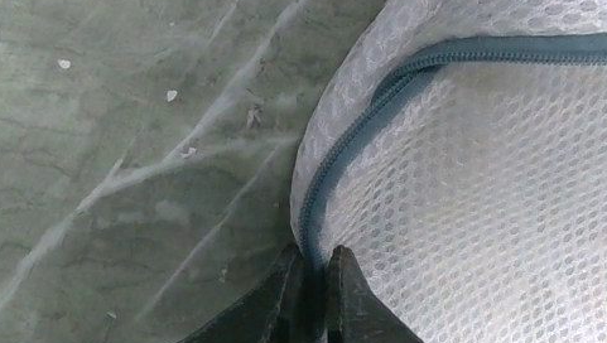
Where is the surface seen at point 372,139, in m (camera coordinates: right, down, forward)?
(0.017, -0.008, 0.132)

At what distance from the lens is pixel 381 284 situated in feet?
0.47

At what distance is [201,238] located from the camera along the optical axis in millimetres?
144

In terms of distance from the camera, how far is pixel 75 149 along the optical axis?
0.412 ft

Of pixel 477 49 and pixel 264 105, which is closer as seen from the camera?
pixel 477 49

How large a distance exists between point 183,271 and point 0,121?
5.5cm

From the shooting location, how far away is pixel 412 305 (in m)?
0.15

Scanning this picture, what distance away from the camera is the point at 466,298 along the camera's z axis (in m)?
0.15

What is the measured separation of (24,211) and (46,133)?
1.9cm

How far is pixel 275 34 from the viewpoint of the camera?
136 millimetres

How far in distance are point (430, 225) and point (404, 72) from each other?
0.142ft

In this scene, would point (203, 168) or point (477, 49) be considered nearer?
point (477, 49)

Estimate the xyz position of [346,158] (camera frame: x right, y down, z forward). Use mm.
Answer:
(11, -3, 131)

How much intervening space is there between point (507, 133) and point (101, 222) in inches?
4.07

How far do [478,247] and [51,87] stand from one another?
113mm

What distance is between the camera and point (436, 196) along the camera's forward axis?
0.14m

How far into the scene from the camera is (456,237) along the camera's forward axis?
0.15m

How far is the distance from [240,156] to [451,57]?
5.8 centimetres

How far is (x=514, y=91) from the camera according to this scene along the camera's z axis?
134mm

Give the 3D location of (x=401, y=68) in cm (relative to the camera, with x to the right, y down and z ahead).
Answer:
(2.3, -2.4, 12.6)
